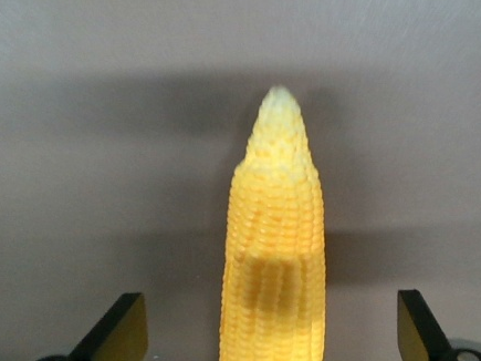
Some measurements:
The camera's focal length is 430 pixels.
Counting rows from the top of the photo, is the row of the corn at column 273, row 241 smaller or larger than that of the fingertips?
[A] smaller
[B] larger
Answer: A
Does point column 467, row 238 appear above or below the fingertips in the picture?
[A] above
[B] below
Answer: A
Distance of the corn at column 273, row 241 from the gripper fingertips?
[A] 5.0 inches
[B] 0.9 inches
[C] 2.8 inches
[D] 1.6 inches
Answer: B
